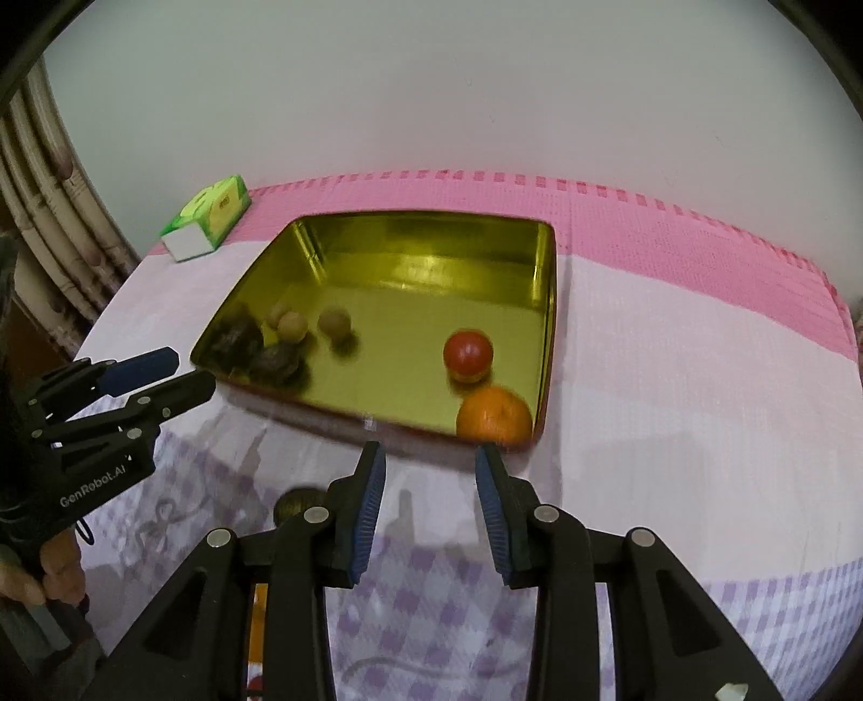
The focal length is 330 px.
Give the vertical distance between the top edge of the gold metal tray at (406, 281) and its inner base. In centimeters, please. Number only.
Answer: 4.4
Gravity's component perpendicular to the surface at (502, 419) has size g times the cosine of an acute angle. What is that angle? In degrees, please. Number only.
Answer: 11
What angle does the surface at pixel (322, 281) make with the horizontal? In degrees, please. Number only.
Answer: 1
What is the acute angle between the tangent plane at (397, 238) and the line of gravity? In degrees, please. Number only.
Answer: 1
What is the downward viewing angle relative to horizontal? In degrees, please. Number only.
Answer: 54
